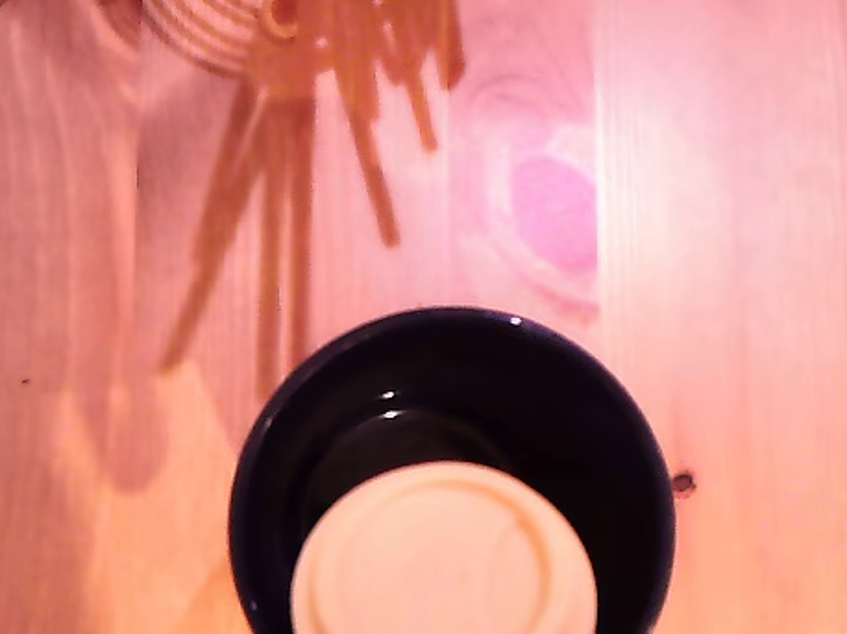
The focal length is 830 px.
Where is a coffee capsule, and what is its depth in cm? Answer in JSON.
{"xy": [446, 603], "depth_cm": 9.3}
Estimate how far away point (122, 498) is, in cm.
24.3
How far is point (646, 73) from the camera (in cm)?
27.1
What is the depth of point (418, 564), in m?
0.095
